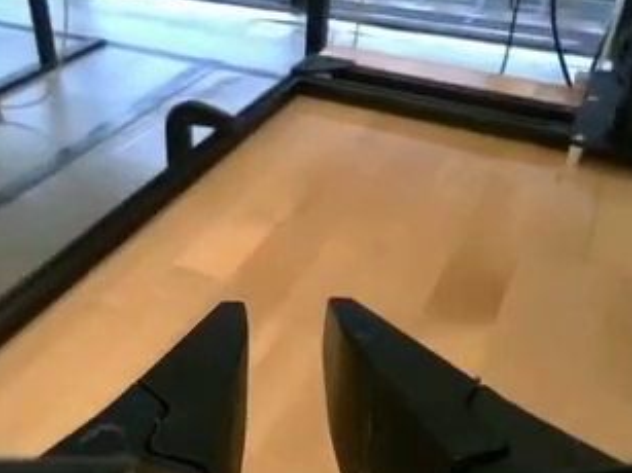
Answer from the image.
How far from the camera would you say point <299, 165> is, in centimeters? 66.2
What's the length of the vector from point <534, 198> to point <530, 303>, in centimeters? 15.4
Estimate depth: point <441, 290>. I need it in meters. 0.517
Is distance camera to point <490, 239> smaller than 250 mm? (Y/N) N
